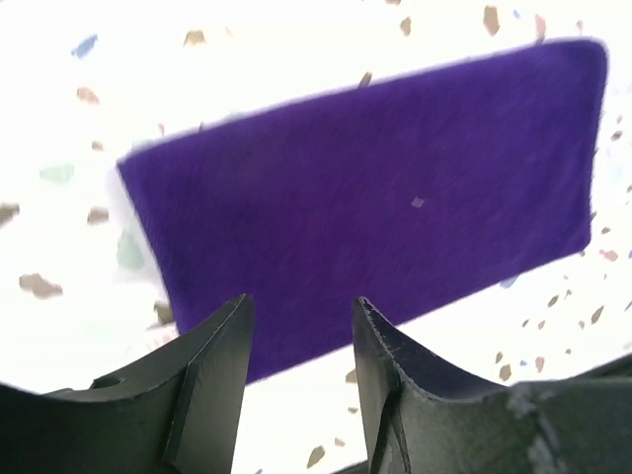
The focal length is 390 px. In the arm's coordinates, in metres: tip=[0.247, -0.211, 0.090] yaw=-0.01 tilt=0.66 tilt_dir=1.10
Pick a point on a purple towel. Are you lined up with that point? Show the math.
Purple towel: pixel (407, 193)
Going straight down, the gripper lands at: (264, 252)
Error right in the picture ≈ 0.091 m
Error up in the picture ≈ 0.029 m
Picture right, in the arm's axes = (cos(yaw), sin(yaw)) = (cos(-0.01), sin(-0.01)) = (1.000, -0.010)
Picture up, in the arm's axes = (-sin(yaw), cos(yaw)) = (0.010, 1.000)
Move = error right × picture right + error up × picture up = 0.091 × (1.000, -0.010) + 0.029 × (0.010, 1.000) = (0.091, 0.028) m
Goal = tip + move = (0.247, -0.211) + (0.091, 0.028) = (0.338, -0.183) m
Distance to move = √(0.091² + 0.028²) = 0.095 m
Lined up (within 0.02 m)? 0.095 ≥ 0.02, so no
